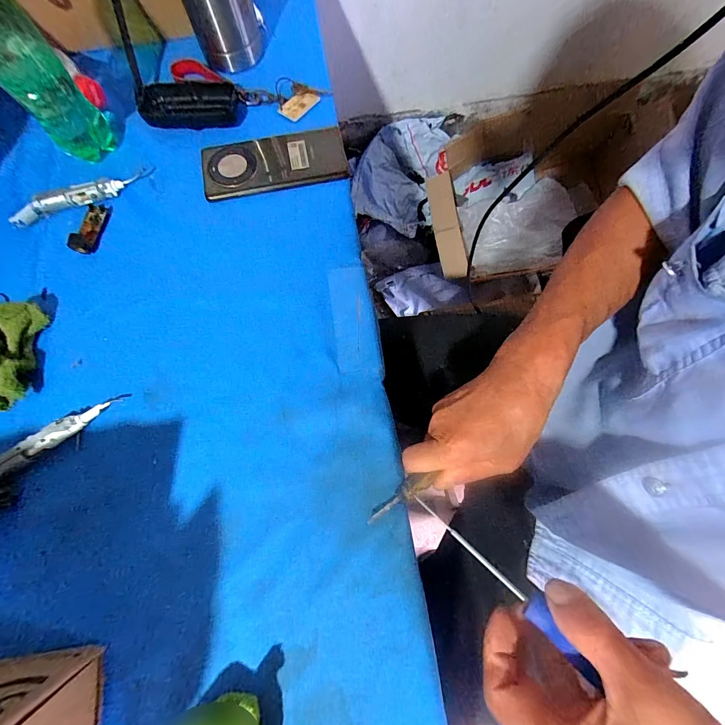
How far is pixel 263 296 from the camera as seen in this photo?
13.97 inches

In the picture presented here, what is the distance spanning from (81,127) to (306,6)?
45.0cm

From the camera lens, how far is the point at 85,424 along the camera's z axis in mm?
307

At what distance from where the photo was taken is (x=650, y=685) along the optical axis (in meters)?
0.166

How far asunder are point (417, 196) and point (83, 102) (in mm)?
753

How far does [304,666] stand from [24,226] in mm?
510

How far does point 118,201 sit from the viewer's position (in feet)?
1.251

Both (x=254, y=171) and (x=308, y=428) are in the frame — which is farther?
(x=254, y=171)

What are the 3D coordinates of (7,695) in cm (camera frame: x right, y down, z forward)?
(-22.0, 20.6, 21.0)

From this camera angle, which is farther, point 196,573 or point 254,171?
point 254,171

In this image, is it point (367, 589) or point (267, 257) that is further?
point (267, 257)

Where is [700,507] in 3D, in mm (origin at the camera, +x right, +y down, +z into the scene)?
(230, 99, 230)

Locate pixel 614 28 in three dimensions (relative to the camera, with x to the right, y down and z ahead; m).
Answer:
(0.536, -0.711, 0.720)

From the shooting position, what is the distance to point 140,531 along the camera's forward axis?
0.952 ft

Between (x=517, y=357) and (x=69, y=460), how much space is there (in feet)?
1.318

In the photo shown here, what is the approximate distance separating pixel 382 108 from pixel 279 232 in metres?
0.725

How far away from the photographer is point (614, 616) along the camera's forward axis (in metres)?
0.341

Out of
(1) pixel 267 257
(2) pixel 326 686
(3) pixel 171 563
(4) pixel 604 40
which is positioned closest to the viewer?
(2) pixel 326 686

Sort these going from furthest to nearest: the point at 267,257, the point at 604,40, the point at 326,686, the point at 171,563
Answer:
the point at 604,40, the point at 267,257, the point at 171,563, the point at 326,686

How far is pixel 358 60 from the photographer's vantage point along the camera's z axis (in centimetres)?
74.6

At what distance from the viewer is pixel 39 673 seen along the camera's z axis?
231 mm

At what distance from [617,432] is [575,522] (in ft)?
0.296

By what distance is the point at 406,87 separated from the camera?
868 millimetres
